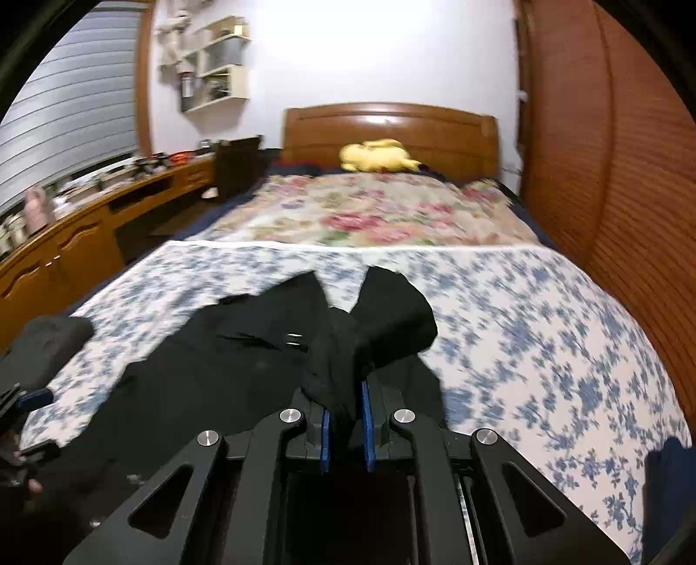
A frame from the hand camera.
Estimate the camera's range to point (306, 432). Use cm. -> 8cm.
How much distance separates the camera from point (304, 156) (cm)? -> 156cm.
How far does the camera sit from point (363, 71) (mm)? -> 1272mm.
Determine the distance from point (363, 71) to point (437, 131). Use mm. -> 631mm.
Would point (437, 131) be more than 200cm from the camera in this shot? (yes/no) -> No.
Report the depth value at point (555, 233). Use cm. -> 88cm.
